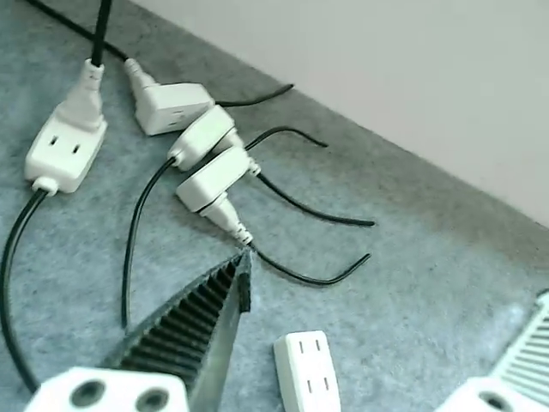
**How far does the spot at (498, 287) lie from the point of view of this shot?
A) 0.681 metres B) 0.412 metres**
B

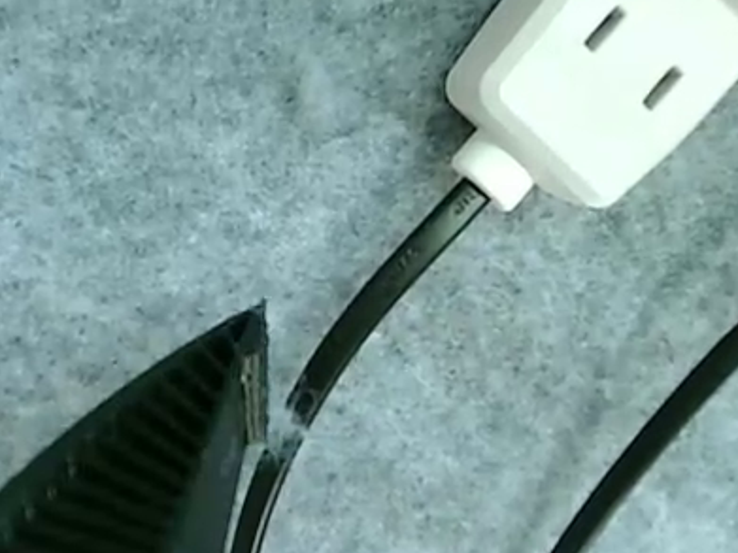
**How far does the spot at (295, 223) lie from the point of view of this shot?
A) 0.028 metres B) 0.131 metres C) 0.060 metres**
B

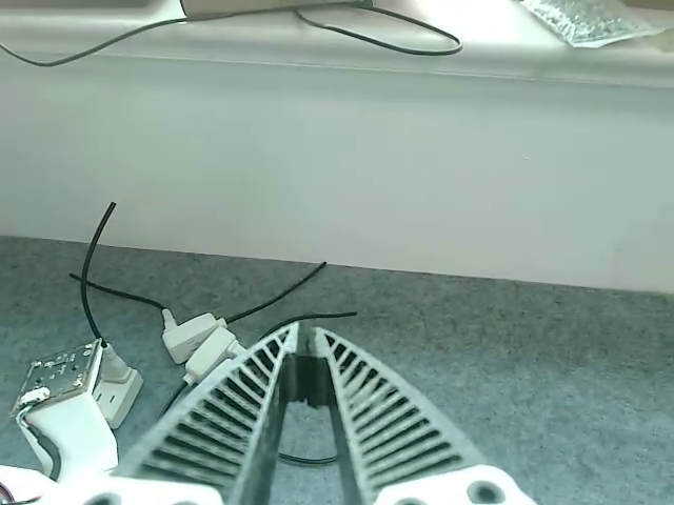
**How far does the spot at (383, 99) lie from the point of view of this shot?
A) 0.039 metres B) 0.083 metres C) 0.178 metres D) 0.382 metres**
D

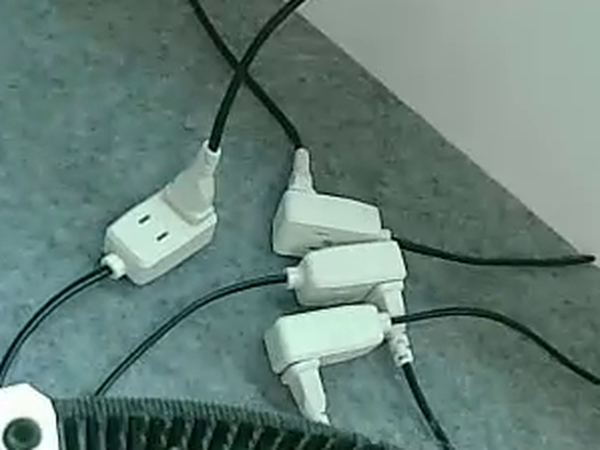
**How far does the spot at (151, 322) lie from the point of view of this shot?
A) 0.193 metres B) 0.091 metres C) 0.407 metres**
C

